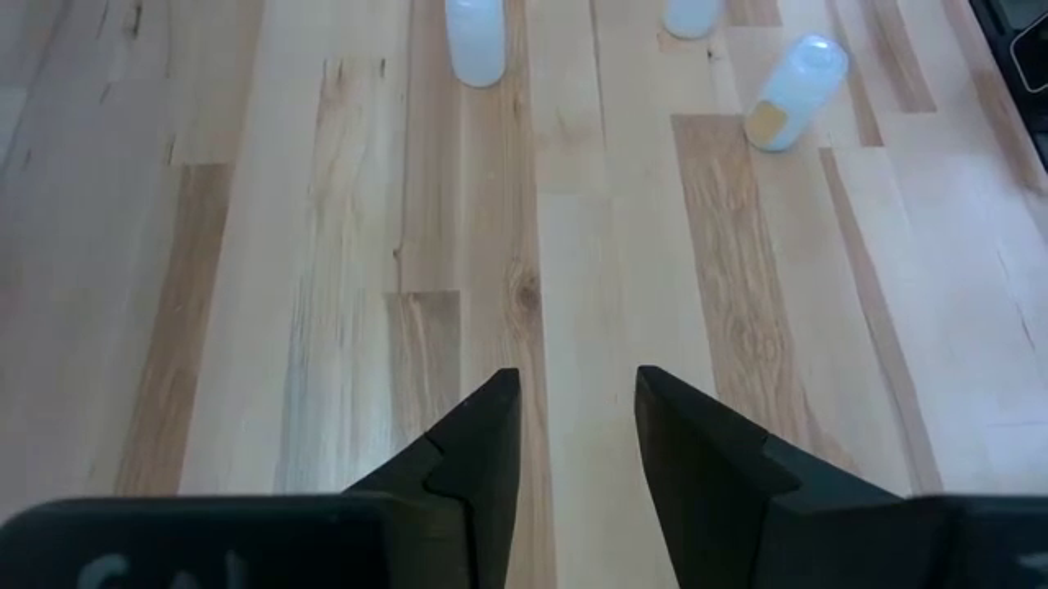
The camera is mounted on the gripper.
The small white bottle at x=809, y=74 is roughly 3.1 cm across.
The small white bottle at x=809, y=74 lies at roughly 27.6 cm from the camera.
